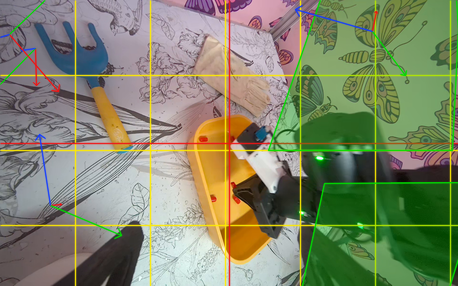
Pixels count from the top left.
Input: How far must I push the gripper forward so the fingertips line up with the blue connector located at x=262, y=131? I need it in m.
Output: 0.142 m.
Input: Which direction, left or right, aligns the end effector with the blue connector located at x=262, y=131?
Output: Right.
